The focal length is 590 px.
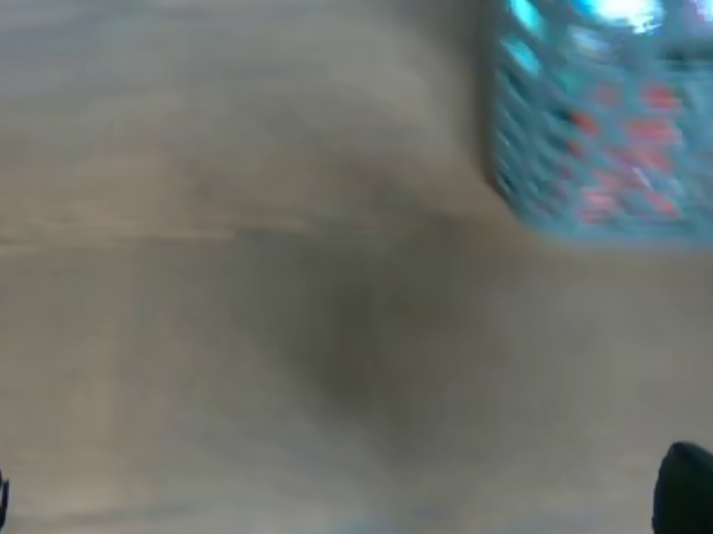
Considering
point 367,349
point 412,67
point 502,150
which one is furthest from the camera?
point 412,67

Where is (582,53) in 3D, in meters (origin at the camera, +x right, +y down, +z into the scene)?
(0.081, -0.078, 0.227)

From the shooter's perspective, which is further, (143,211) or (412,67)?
(412,67)

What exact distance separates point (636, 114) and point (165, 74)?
1.227 ft

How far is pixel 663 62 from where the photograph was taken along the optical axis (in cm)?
22.4

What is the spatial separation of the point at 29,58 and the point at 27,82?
28 mm

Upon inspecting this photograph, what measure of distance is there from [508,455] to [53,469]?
0.283 m

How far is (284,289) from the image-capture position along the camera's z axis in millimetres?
396

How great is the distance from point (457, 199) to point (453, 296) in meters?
0.072

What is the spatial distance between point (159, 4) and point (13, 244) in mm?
257

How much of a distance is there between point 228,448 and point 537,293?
0.708ft

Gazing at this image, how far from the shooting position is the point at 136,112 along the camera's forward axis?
471 millimetres

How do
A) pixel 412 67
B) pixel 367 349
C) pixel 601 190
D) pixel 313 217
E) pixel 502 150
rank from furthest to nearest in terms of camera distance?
pixel 412 67 → pixel 313 217 → pixel 367 349 → pixel 502 150 → pixel 601 190

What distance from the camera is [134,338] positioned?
38.9cm

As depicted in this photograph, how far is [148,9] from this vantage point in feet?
1.700

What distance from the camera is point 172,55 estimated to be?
0.493 metres

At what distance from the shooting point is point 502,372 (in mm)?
364

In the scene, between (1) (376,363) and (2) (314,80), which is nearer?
(1) (376,363)

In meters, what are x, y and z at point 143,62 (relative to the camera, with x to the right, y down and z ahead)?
(-0.186, -0.179, 0.493)

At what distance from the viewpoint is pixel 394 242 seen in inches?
15.92

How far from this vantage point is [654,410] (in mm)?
350

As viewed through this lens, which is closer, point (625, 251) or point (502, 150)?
point (502, 150)

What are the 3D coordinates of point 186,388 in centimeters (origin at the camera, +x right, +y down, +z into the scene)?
(-11.1, 8.0, 37.2)
